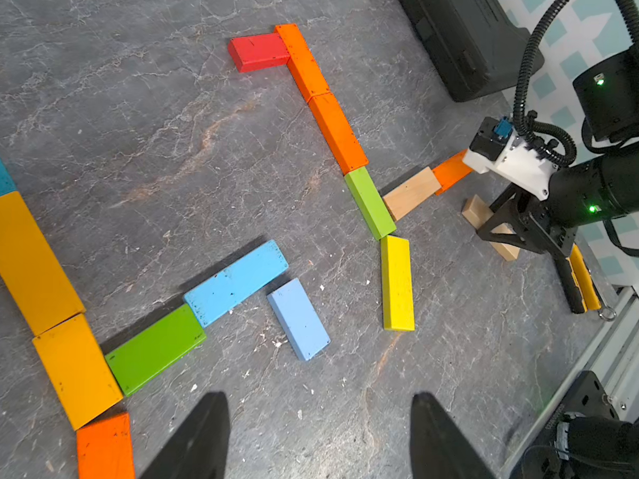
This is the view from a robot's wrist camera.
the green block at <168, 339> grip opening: 2.9 cm.
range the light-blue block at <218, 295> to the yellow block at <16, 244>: 13.5 cm.
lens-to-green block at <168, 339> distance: 25.4 cm.
